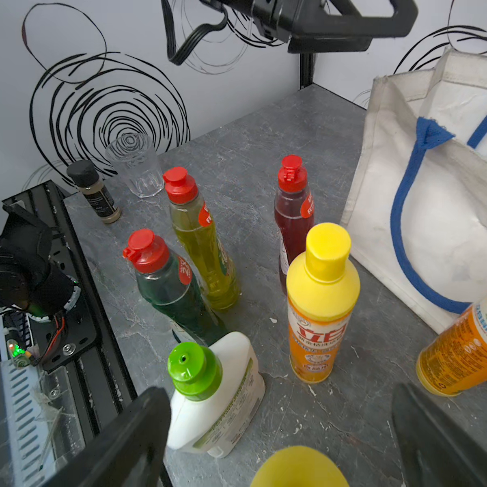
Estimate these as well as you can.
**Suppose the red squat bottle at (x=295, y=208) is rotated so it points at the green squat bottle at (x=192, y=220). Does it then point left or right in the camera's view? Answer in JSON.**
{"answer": "left"}

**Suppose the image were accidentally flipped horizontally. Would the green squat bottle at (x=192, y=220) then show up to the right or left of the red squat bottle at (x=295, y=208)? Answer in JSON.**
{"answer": "right"}

